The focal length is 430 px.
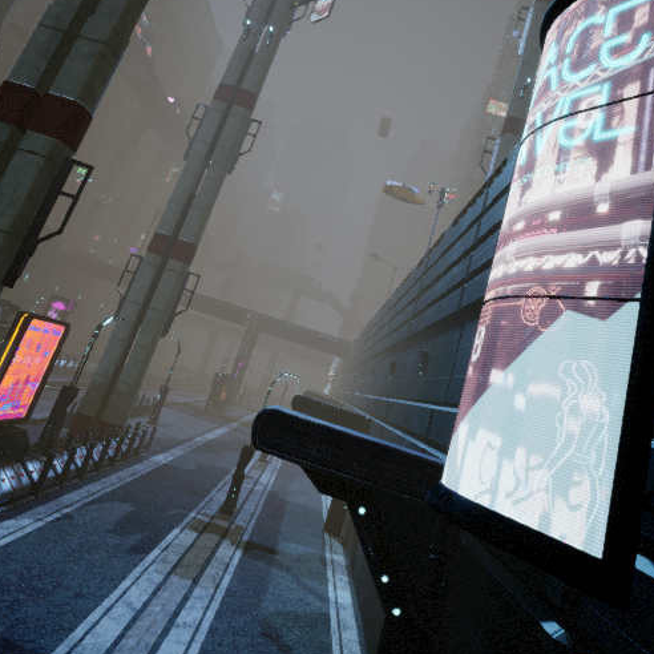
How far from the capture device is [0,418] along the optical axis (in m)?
14.5

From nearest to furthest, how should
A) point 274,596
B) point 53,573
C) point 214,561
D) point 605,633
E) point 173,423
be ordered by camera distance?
1. point 605,633
2. point 53,573
3. point 274,596
4. point 214,561
5. point 173,423

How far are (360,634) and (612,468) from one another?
32.8 feet

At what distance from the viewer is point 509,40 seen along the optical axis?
236 ft

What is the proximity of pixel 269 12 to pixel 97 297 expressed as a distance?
183 ft

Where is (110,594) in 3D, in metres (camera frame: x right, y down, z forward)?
(-4.64, 5.68, 9.65)

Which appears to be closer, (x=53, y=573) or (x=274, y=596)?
(x=53, y=573)

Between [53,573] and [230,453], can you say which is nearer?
[53,573]

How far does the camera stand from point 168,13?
2857 inches

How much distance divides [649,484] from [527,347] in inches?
114

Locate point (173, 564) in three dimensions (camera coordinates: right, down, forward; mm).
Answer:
(-4080, 6212, 11862)

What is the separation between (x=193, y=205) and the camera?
20873 mm

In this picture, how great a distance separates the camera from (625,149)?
525cm

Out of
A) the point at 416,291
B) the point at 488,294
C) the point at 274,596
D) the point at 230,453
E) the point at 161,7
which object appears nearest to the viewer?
the point at 488,294

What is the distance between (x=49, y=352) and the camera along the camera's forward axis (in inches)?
616

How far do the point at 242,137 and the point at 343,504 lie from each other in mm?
18495

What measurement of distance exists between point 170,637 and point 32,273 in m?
54.2

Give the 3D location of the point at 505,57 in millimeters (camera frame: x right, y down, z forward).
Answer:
(32234, -48713, 72895)

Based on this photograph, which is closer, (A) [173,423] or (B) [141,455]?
(B) [141,455]

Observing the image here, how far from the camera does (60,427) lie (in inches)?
677

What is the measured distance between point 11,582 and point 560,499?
10246mm

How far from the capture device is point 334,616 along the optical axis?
1203 cm

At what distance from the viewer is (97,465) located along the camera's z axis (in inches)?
644
